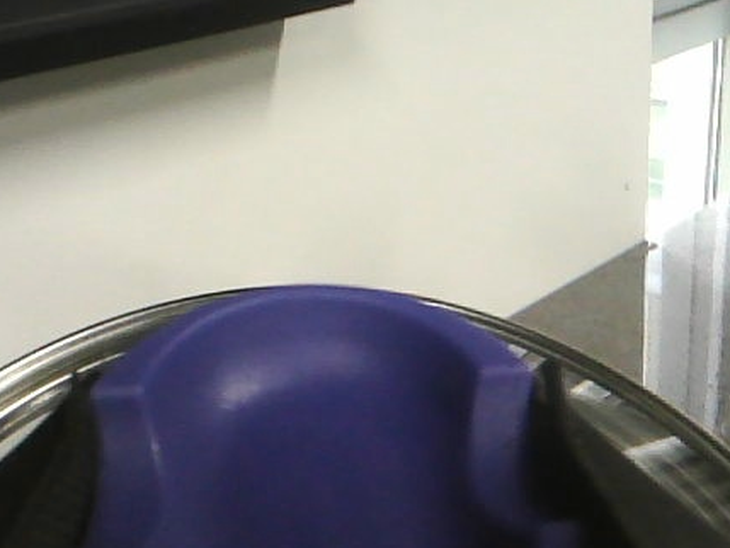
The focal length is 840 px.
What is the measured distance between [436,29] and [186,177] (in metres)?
0.209

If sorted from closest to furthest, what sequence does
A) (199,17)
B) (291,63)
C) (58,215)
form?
(199,17) → (58,215) → (291,63)

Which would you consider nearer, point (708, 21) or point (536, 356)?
point (536, 356)

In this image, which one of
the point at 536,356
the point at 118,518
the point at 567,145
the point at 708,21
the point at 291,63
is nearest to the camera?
the point at 118,518

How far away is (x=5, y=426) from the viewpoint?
0.301ft

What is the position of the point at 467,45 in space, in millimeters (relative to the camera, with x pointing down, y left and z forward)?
(-162, -72, 586)

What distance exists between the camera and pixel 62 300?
448 millimetres

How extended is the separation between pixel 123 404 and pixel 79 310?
1.228 feet

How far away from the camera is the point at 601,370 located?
0.179 meters

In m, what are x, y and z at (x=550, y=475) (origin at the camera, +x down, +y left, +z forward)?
(0.024, -0.022, 0.105)

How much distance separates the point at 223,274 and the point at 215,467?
16.21 inches

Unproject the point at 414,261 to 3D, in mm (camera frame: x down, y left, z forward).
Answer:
(-10, -36, 615)

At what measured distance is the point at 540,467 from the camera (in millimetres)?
106

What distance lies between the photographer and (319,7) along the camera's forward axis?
42.1 centimetres

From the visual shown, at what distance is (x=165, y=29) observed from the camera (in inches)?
14.36

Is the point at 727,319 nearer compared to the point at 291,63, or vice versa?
the point at 291,63

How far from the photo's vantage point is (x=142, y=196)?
1.501ft

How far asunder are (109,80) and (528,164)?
36.0 cm

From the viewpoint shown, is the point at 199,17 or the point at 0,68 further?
the point at 199,17

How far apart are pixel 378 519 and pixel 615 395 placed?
8.7 centimetres

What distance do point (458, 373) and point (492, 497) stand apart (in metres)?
0.016

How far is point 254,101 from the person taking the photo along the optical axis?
1.585 feet

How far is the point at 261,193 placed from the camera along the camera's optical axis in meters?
0.508
